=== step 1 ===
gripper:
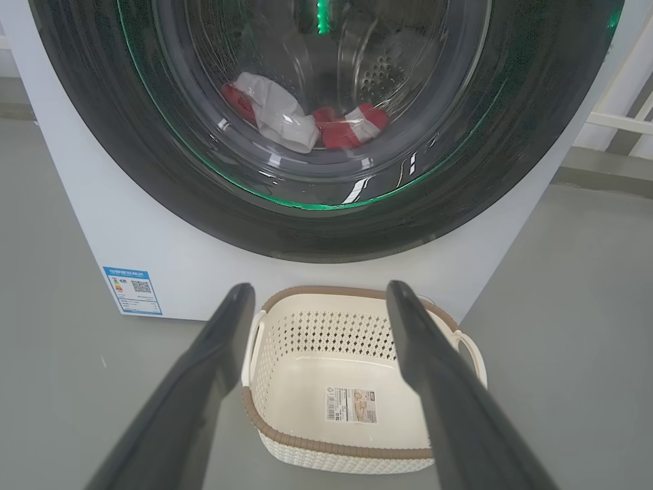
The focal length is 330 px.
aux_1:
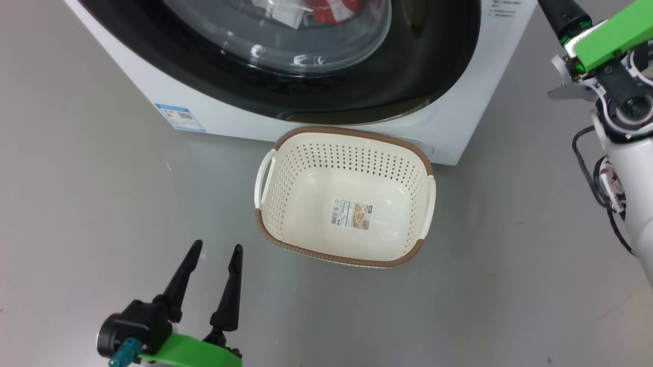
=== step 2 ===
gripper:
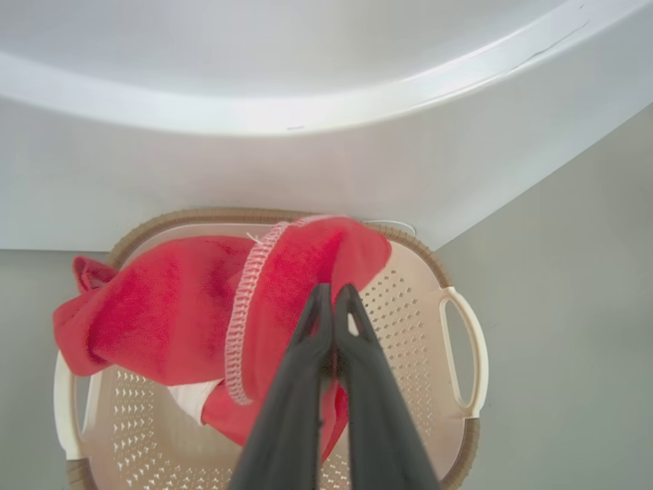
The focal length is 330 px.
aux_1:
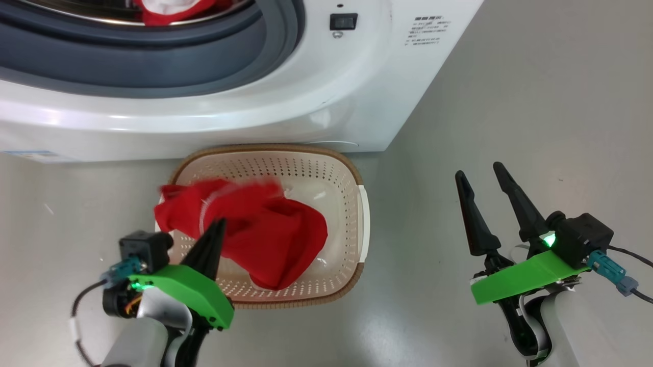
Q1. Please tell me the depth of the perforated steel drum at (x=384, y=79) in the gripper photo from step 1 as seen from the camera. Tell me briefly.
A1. Looks like 0.425 m.

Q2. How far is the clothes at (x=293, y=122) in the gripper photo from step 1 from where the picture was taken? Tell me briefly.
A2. About 0.457 m from the camera.

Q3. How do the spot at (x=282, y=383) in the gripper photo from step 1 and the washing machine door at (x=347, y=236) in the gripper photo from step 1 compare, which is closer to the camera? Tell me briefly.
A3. Closer: the washing machine door at (x=347, y=236) in the gripper photo from step 1

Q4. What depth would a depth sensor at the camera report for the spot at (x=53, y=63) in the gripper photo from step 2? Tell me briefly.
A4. Around 0.173 m.

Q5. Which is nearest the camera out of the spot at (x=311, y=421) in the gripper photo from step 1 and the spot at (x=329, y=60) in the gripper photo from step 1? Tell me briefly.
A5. Pretty sure it's the spot at (x=329, y=60) in the gripper photo from step 1.

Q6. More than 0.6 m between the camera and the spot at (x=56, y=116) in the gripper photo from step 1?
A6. No.

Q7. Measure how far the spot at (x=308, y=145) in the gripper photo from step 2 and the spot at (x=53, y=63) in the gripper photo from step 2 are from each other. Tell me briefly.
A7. It's about 0.145 m.

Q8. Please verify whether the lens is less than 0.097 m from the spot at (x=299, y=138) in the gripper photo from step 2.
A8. No.

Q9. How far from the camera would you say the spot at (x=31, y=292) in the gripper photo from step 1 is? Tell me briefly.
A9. 0.609 m, roughly.

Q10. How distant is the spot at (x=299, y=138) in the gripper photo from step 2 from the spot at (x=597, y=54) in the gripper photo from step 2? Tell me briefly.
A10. Roughly 0.175 m in a straight line.

